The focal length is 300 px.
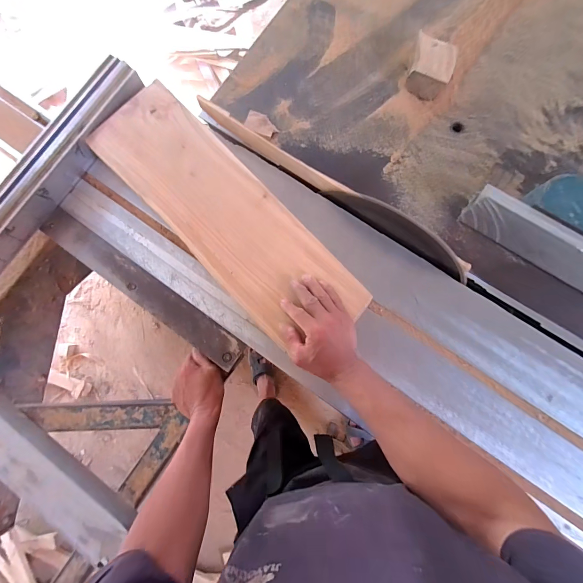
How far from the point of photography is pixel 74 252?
1.847 ft

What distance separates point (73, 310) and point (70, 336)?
0.436 feet

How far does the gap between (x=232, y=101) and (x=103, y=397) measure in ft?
4.71

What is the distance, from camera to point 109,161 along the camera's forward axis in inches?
20.99

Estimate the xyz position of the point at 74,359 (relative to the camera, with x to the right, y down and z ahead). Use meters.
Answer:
(-1.083, 0.340, 1.453)

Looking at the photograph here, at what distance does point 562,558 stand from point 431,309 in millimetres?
337

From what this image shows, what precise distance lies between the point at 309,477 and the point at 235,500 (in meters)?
0.14

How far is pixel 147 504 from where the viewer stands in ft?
1.24

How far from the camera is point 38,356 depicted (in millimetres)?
1024

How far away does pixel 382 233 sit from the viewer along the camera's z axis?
1.813ft

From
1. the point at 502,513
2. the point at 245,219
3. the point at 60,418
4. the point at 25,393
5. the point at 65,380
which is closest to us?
the point at 502,513

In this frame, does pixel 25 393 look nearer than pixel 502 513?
No

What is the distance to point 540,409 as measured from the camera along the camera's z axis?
1.680 ft

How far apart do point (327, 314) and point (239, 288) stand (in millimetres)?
157

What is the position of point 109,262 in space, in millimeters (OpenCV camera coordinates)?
(-351, -56, 559)

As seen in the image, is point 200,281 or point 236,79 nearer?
point 200,281

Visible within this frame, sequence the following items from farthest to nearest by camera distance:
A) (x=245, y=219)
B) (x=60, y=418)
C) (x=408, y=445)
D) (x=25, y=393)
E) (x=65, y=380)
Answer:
1. (x=65, y=380)
2. (x=25, y=393)
3. (x=60, y=418)
4. (x=245, y=219)
5. (x=408, y=445)

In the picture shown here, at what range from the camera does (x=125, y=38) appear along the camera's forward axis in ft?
5.10

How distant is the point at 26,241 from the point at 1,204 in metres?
0.09

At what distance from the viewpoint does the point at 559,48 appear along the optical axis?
1.956 ft

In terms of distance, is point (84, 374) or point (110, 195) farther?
point (84, 374)

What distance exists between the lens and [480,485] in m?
0.32

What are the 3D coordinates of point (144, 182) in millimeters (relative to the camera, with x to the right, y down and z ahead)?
(-268, -199, 530)
